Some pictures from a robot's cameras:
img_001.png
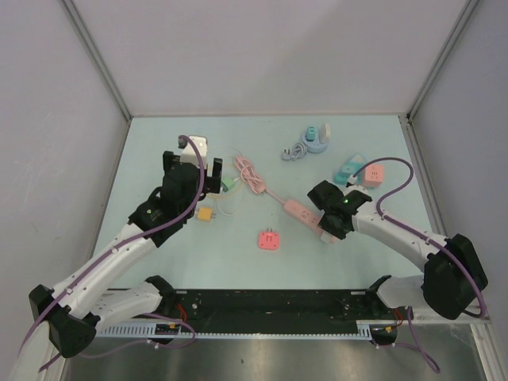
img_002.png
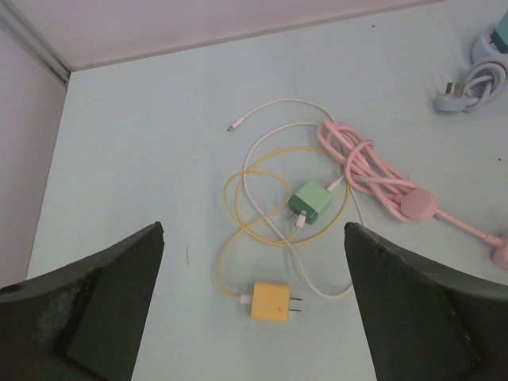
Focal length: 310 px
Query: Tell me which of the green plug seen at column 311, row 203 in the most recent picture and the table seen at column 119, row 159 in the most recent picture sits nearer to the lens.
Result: green plug
